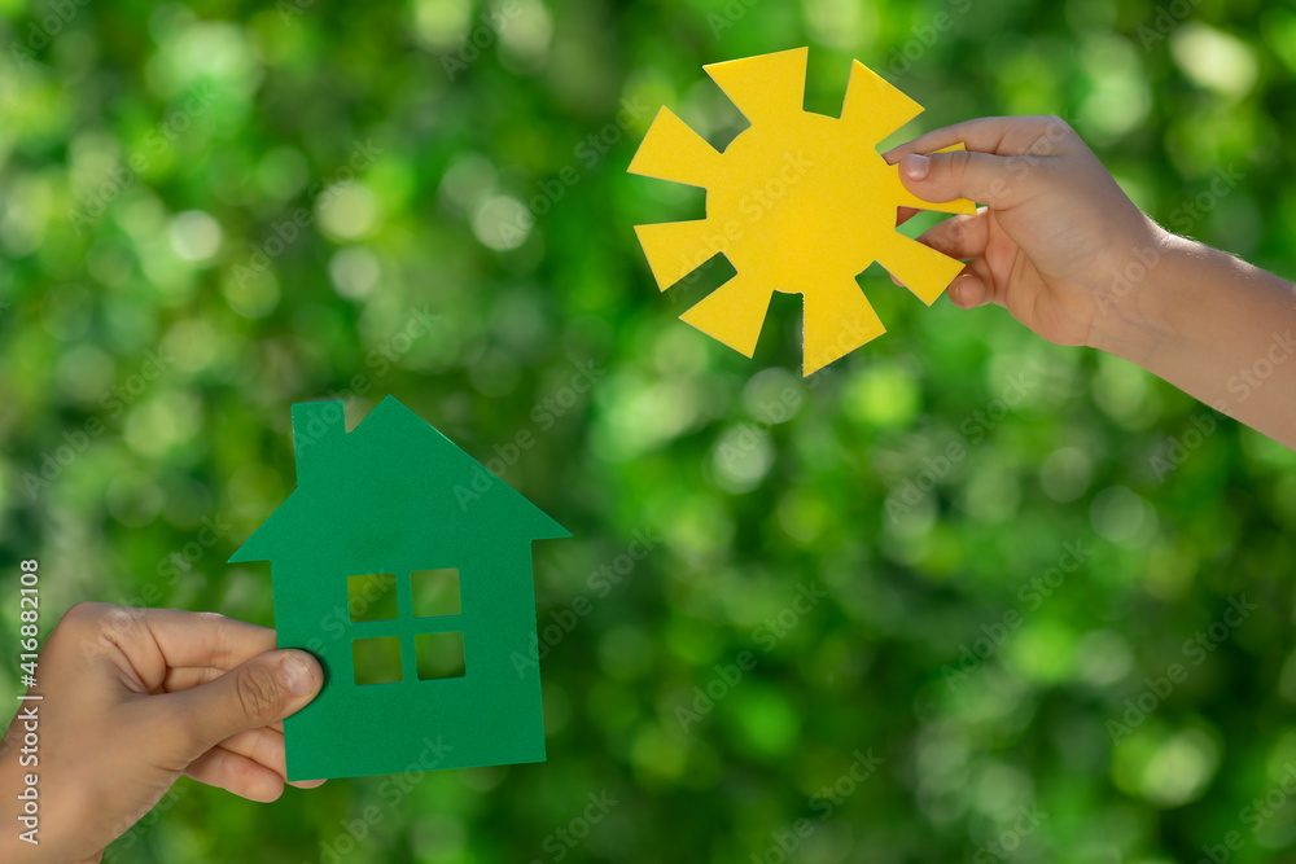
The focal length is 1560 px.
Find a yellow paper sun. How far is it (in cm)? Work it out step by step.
Position in the image: (791, 206)
Edge pixels: (705, 69), (871, 338)
Size in pixels = √((871 - 705)² + (338 - 69)²) = 316 px
Physical size ≈ 12.5 cm
Distance from the camera = focal length · physical size / size in pixels = 1560 · 12.5 / 316 = 61.7 cm
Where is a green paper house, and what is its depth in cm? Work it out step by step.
Position in the image: (403, 599)
Edge pixels: (338, 402), (442, 767)
Size in pixels = √((442 - 338)² + (767 - 402)²) = 380 px
Physical size ≈ 14.2 cm
Distance from the camera = focal length · physical size / size in pixels = 1560 · 14.2 / 380 = 58.3 cm
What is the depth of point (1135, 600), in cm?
75.7
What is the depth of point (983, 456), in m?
0.744
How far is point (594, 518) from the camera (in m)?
0.722
